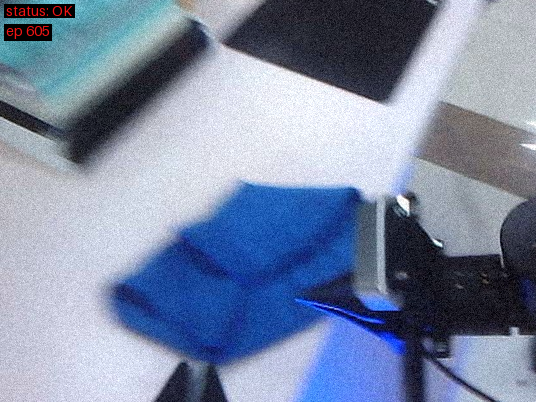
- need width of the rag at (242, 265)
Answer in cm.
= 13.9
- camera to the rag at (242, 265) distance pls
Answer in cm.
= 55.9
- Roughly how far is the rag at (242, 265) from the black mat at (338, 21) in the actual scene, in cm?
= 49.2
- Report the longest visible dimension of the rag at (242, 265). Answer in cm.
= 25.7
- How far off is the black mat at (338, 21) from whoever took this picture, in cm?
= 91.6
